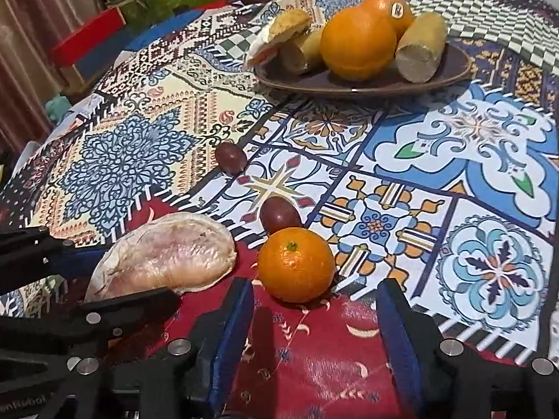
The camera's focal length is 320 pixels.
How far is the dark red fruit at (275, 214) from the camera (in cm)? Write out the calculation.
Physical size ≈ 2.0 cm
Edges: (260, 218), (296, 209)
Size in pixels = √((296 - 260)² + (218 - 209)²) = 37 px
Distance = focal length × physical size / size in pixels = 320 × 2.0 / 37 = 17.3 cm
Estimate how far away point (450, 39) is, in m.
0.29
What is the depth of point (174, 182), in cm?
20.9
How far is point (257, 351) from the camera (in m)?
0.12
